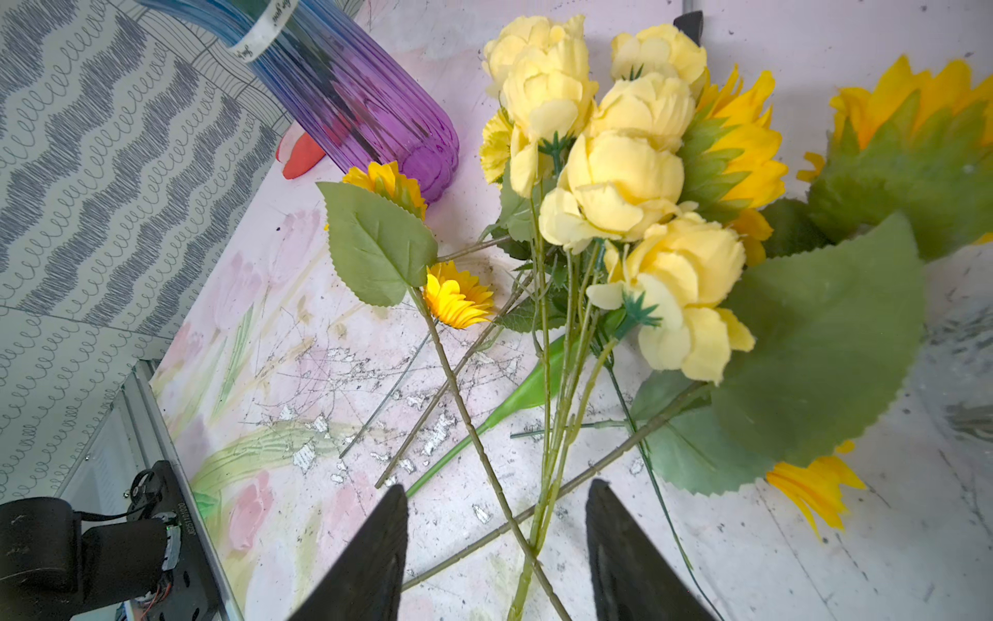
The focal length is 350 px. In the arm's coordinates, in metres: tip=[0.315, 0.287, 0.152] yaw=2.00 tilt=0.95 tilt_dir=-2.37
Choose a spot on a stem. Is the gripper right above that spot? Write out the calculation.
Stem: at (415, 292)
Where the gripper would land: (590, 482)
Gap right in the picture: about -0.102 m
Gap up in the picture: about 0.115 m
Picture right, in the arm's axes = (cos(yaw), sin(yaw)) = (cos(2.00), sin(2.00)) = (-0.416, 0.909)
Picture up, in the arm's axes = (-sin(yaw), cos(yaw)) = (-0.909, -0.416)
Move = gap right * picture right + gap up * picture up = -0.102 * (-0.416, 0.909) + 0.115 * (-0.909, -0.416) = (-0.062, -0.141) m
New position = tip + move = (0.315, 0.287) + (-0.062, -0.141) = (0.253, 0.146) m
Length of the move = sqrt((-0.062)^2 + (-0.141)^2) = 0.154 m
Lined up (within 0.02 m)? 0.154 >= 0.02, so no
